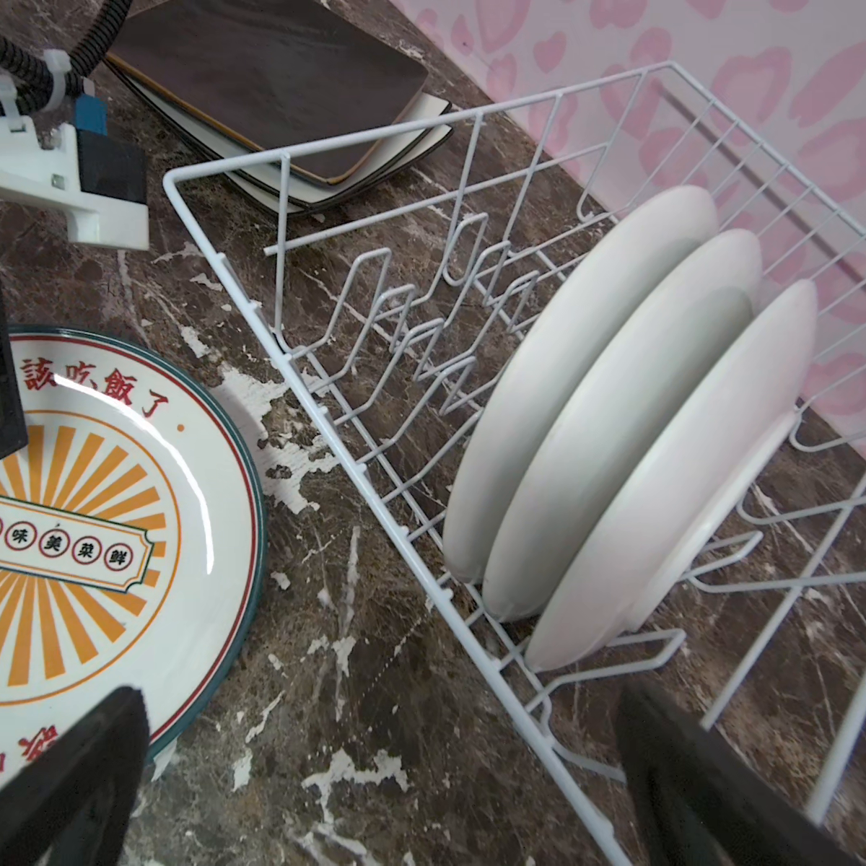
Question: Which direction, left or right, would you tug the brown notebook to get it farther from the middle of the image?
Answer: Left.

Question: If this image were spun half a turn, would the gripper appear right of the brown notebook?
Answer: No.

